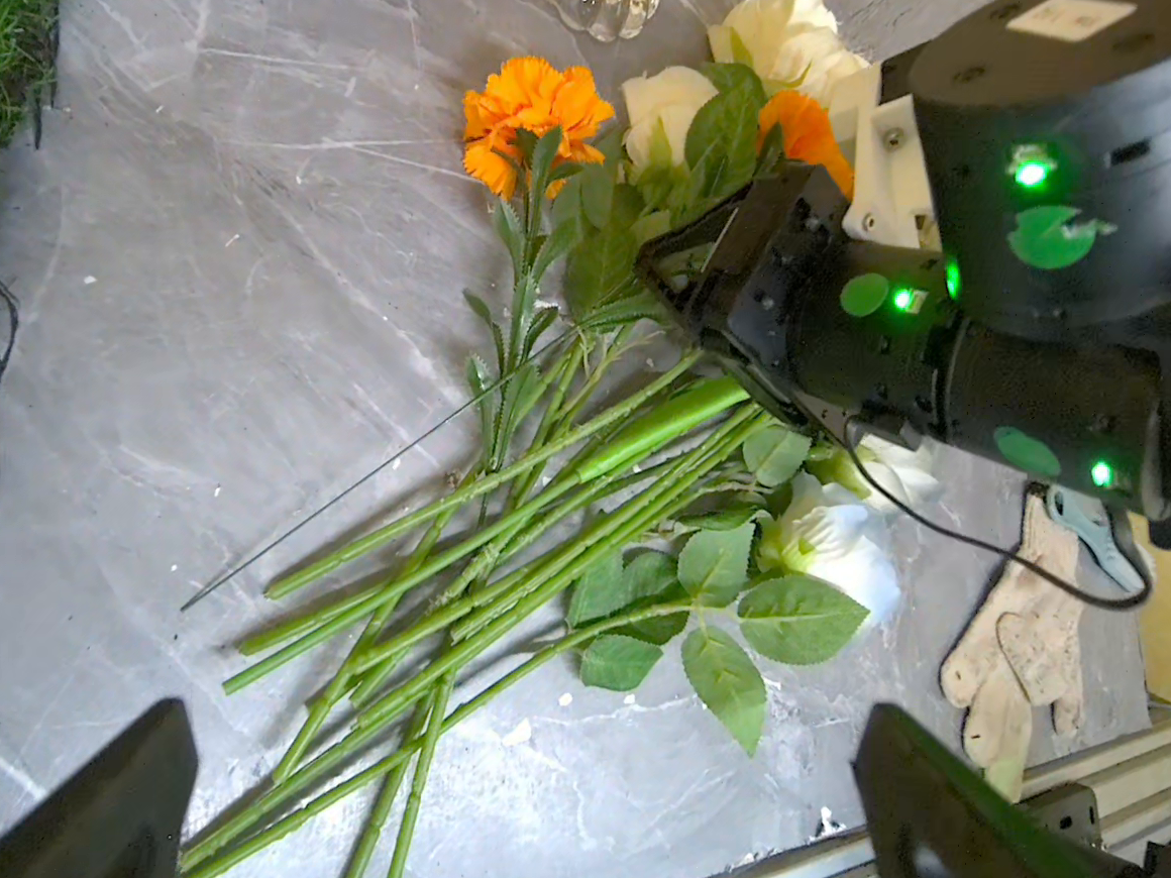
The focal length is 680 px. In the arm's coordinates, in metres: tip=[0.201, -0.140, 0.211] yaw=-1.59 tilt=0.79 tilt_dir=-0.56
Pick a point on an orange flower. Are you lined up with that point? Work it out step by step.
Orange flower: at (533, 99)
Going straight down, the gripper lands at: (282, 580)
Gap right in the image: about 0.093 m
Gap up in the image: about 0.201 m
Image right, in the arm's axes = (cos(yaw), sin(yaw)) = (cos(-1.59), sin(-1.59)) = (-0.019, -1.000)
Image up, in the arm's axes = (-sin(yaw), cos(yaw)) = (1.000, -0.019)
Move = gap right * image right + gap up * image up = 0.093 * (-0.019, -1.000) + 0.201 * (1.000, -0.019) = (0.199, -0.097) m
Goal = tip + move = (0.201, -0.140) + (0.199, -0.097) = (0.400, -0.237) m
Distance to move = sqrt(0.199^2 + (-0.097)^2) = 0.221 m
Lined up (within 0.02 m)? 0.221 >= 0.02, so no
